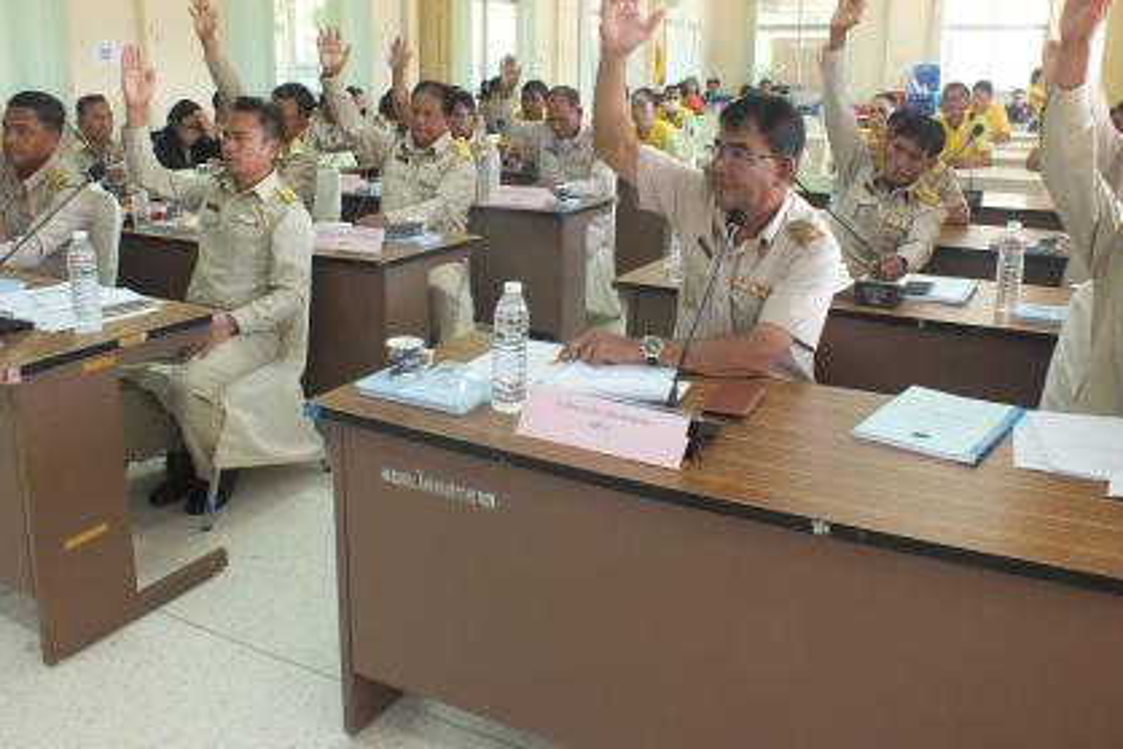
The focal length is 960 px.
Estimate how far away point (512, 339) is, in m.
1.723
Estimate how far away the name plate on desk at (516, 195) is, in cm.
455.9
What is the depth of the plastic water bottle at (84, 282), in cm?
217.2
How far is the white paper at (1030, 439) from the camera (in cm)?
152.8
